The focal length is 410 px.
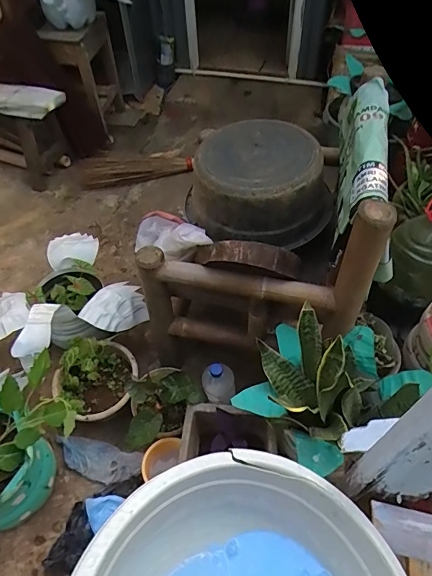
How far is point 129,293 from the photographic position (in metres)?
1.269

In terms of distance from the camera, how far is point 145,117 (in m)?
2.306

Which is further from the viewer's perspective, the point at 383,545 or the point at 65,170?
the point at 65,170

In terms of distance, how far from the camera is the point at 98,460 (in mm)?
1175

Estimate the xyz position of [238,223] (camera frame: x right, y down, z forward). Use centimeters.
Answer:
(5.6, -16.5, 103.9)

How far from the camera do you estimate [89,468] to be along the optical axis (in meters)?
1.162

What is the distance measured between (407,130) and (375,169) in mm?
1067

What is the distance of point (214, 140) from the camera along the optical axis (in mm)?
1073

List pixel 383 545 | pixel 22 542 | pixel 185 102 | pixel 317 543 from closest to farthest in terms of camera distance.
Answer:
pixel 383 545 → pixel 317 543 → pixel 22 542 → pixel 185 102

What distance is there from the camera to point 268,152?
104.5cm

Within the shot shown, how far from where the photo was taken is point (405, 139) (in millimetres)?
1694

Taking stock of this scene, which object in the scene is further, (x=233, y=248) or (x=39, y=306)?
(x=39, y=306)

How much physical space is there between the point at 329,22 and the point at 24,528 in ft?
8.639

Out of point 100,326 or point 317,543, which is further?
point 100,326

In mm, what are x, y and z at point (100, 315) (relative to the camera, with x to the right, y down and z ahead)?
(-343, 82, 1204)

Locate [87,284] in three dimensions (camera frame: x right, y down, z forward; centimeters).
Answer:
(-42.0, -1.1, 133.0)

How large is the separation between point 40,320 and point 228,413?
1.896 ft

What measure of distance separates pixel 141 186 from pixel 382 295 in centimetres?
124.5

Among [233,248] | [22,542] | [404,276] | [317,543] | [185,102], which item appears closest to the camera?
[317,543]

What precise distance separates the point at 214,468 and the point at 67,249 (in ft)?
3.753

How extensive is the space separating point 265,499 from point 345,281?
52.2 cm

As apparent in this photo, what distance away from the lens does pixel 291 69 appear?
2.430 metres

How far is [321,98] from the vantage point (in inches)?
92.50
